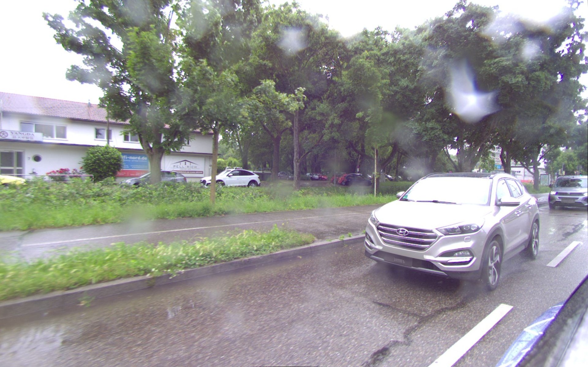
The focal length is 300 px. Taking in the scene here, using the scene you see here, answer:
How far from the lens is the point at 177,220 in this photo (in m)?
8.53

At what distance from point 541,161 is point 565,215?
27.8 metres

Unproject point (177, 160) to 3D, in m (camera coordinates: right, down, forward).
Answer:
(-11.16, -1.88, 30.17)

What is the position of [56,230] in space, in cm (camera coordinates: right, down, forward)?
(-526, 109, 685)

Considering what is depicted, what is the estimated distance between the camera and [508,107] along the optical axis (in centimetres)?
1860

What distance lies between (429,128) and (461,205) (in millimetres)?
17067

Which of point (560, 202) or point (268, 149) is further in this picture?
point (268, 149)

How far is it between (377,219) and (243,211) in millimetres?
5962

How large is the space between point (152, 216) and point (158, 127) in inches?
355

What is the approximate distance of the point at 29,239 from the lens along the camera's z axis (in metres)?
5.94

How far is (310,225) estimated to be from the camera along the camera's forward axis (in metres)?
8.24

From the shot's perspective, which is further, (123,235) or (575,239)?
(575,239)

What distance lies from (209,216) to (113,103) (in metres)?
11.1

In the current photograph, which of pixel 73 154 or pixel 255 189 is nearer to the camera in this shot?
pixel 255 189

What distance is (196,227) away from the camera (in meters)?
7.59

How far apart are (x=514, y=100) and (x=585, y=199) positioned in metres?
6.36

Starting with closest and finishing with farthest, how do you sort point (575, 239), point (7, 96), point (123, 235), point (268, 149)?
1. point (123, 235)
2. point (575, 239)
3. point (7, 96)
4. point (268, 149)

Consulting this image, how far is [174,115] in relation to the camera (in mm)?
8162

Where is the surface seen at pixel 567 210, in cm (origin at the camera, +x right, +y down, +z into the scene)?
(1394, 147, 1527)

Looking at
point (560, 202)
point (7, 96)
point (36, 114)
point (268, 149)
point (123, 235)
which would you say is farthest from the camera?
point (268, 149)

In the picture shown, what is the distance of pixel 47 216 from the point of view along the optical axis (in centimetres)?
743

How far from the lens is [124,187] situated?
1484cm

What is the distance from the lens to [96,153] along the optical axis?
23759mm
